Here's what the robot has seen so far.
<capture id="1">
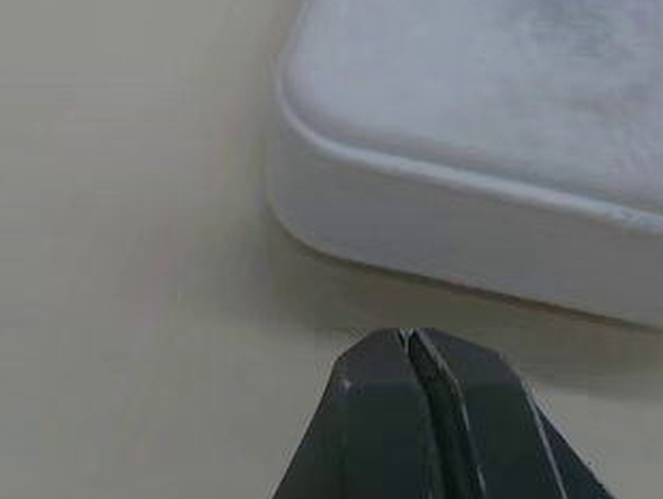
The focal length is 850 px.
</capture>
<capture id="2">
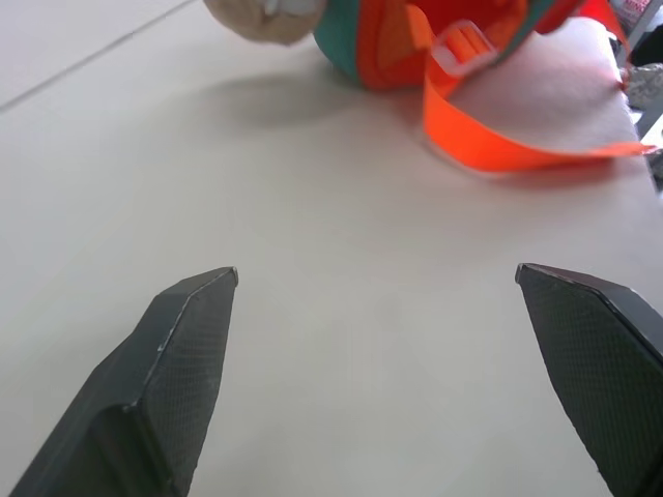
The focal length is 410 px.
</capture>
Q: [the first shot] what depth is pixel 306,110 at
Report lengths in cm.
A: 11.5
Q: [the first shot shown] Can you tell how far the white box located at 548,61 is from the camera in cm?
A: 12.4
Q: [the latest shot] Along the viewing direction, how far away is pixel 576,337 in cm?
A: 7.7
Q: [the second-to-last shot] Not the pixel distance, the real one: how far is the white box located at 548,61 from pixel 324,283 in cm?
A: 4.7
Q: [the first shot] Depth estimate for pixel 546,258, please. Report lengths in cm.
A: 12.0
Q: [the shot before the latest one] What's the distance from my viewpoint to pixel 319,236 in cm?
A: 12.5
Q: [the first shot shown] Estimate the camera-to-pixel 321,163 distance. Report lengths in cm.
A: 11.6
